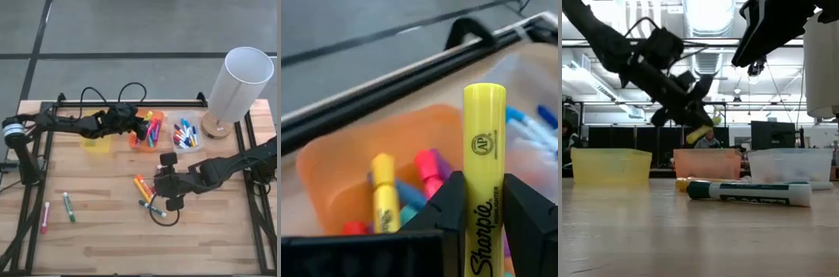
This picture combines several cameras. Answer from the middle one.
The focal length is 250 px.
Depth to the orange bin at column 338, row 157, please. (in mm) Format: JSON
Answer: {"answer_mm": 202}
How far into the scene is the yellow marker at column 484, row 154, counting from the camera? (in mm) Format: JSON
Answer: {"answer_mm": 92}
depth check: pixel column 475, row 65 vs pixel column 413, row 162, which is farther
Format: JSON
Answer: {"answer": "pixel column 475, row 65"}
